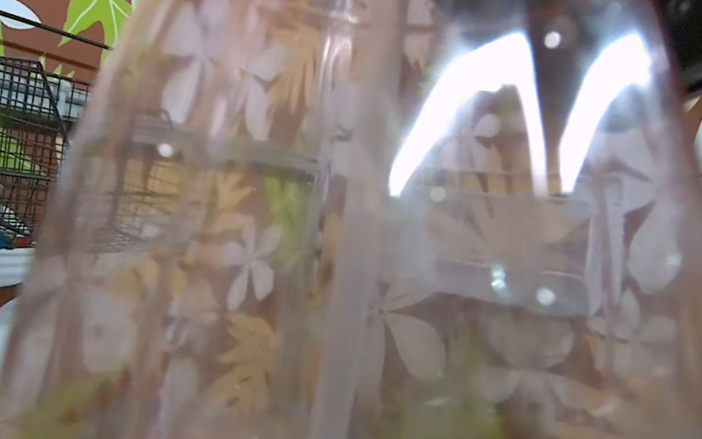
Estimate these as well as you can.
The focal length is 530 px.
Input: Guess how far pixel <43, 11> is from the lens.
Output: 50.3 cm
Input: Range to pixel <18, 277>?
Output: 52.4 cm
Input: What's the depth to pixel <86, 84>?
Output: 51.3 cm
Input: Could you check if pixel <111, 24> is closer to the camera than 20 cm?
Output: no
Input: Work out how far pixel <31, 108> is from pixel <43, 11>.
Output: 9.1 cm
